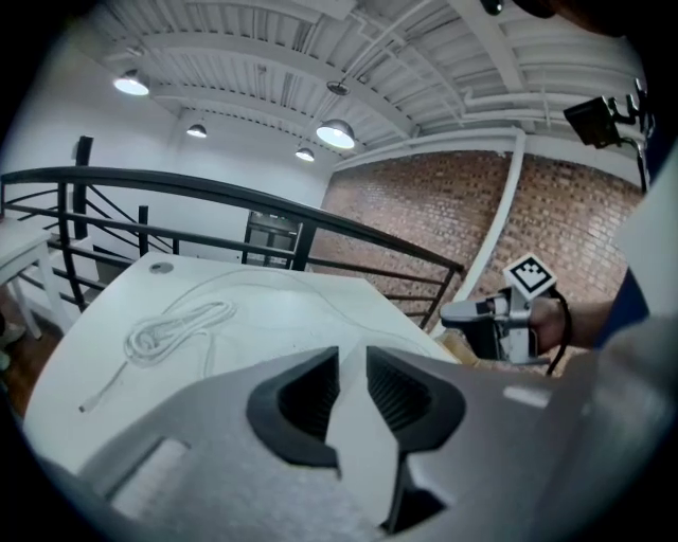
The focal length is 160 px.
* **depth offset the surface at <252, 158> relative to the surface at <425, 303>:** 188.7 cm
* **foreground pick, the surface at <320, 127> vs the surface at <246, 326>:** the surface at <246, 326>
* **range the surface at <316, 216> to the surface at <261, 282>:** 38.5 cm
